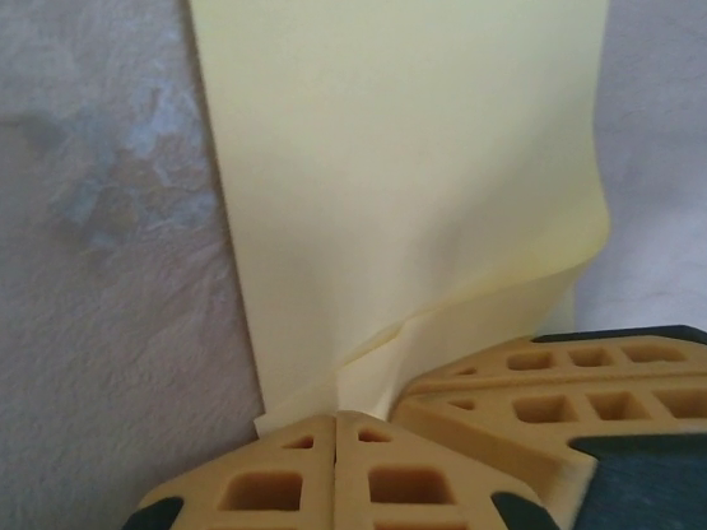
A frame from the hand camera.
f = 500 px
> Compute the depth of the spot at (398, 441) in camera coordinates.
Roughly 7.9 cm.
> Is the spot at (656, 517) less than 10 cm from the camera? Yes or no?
Yes.
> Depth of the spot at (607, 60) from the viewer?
Roughly 11.9 cm.
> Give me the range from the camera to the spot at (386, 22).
Roughly 7.4 cm.
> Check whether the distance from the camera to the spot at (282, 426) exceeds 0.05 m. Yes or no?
Yes.
